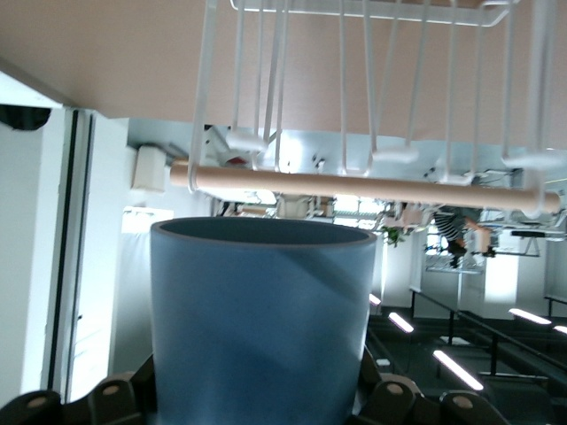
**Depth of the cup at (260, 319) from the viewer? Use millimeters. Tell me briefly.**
The depth is 94 mm.

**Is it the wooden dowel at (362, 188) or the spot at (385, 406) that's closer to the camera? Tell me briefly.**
Closer: the spot at (385, 406)

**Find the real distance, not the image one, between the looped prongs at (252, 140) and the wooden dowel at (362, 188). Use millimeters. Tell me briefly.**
Somewhere around 104 mm.

